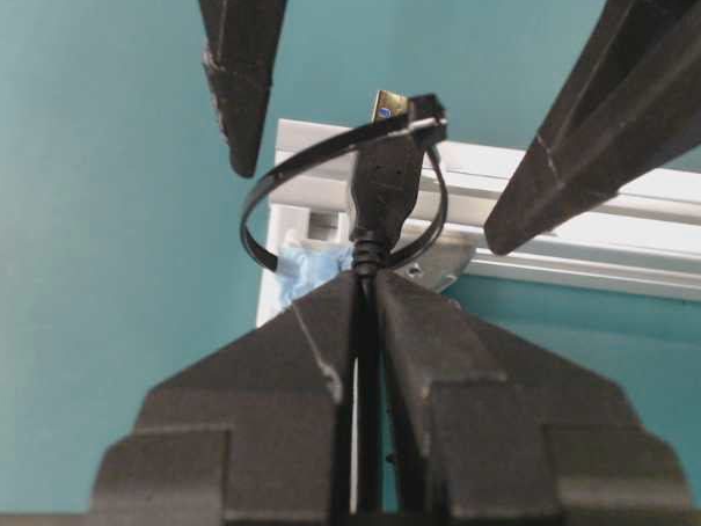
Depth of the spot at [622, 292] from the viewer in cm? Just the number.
24
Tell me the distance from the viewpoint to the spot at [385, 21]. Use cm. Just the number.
27
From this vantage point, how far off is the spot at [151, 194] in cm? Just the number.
23
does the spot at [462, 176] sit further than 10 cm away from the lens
Yes.
